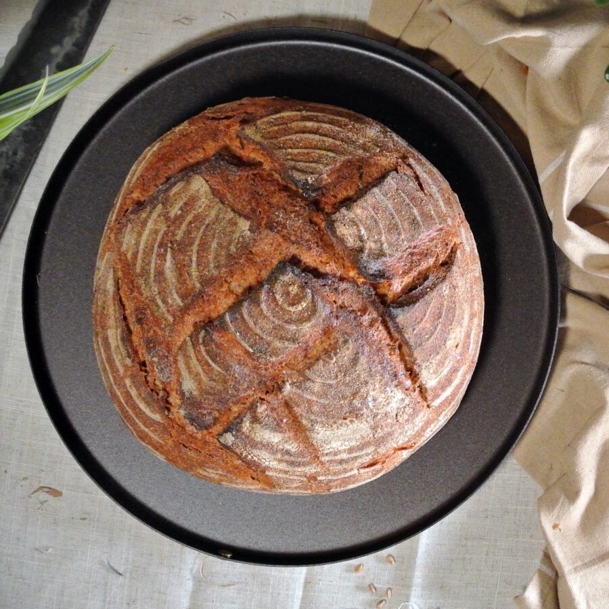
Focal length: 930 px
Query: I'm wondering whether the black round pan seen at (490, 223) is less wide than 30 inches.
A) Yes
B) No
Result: A
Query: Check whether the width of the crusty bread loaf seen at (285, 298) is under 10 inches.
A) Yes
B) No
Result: A
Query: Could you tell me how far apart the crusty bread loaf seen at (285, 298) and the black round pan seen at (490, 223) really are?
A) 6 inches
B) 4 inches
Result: A
